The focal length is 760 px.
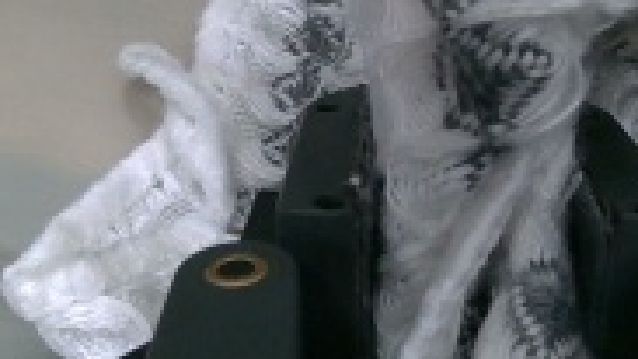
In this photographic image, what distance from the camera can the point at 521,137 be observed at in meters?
0.07

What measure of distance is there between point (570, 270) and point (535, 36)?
0.03 meters

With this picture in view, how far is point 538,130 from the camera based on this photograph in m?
0.08

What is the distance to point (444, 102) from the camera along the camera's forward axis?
0.253 feet

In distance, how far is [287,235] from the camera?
76 millimetres

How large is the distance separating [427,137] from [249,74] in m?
0.03

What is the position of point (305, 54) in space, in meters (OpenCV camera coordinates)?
(-0.002, -0.017, 0.100)

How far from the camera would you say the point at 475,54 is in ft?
0.23

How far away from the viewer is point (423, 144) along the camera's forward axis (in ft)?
0.26

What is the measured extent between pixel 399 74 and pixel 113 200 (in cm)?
4.1

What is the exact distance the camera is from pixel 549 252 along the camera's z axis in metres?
0.08

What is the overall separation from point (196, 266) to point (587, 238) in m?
0.04

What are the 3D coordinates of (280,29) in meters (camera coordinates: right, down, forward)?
(-0.005, -0.020, 0.101)

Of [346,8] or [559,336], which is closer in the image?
[559,336]

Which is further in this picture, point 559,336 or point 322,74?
point 322,74

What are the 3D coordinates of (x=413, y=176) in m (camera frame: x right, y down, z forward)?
(0.010, 0.000, 0.080)

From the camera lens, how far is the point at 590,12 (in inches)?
2.75

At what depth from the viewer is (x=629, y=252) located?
7.1cm

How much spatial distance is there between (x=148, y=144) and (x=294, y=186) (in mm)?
29

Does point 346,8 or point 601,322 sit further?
point 346,8
